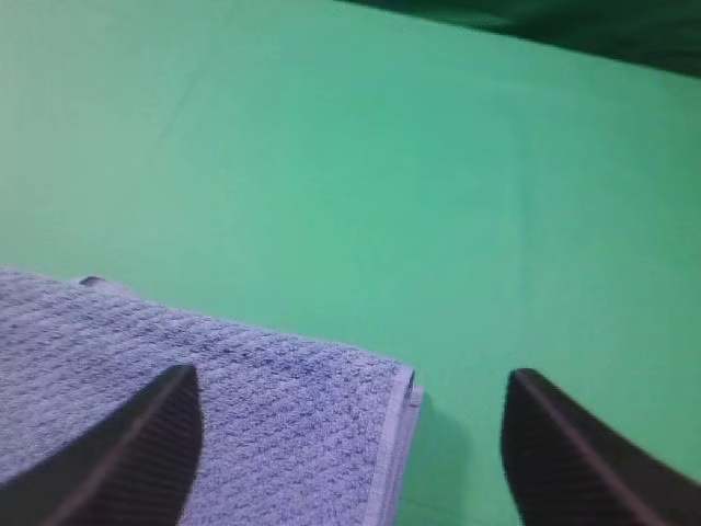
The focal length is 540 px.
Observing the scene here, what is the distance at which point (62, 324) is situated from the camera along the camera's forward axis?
0.32 metres

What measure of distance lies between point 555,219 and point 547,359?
10.1 cm

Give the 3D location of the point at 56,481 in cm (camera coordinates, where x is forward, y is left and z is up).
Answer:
(7.3, 4.0, -3.1)

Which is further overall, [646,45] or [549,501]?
[646,45]

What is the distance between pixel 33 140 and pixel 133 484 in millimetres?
407

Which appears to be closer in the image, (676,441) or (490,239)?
(676,441)

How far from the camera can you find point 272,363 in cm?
30.1

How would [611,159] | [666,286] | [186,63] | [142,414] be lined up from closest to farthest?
1. [142,414]
2. [666,286]
3. [611,159]
4. [186,63]

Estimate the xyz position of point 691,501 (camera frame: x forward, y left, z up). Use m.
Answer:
(0.070, -0.044, -0.033)

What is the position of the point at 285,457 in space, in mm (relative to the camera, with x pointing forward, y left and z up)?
(281, 34, -108)

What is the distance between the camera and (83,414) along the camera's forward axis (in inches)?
11.73

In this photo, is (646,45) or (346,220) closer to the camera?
(346,220)

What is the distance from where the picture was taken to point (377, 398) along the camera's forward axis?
0.28m

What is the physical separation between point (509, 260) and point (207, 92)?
0.880ft

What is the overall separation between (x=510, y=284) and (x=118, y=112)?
32.3cm

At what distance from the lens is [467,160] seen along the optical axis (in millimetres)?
400

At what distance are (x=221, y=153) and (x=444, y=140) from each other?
0.550ft

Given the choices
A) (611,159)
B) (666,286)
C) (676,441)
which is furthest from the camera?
(611,159)

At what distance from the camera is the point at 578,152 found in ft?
1.31

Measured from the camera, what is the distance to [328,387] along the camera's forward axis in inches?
11.51

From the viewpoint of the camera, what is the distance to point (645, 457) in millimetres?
81

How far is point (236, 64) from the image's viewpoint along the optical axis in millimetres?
449

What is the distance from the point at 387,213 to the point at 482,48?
0.591ft
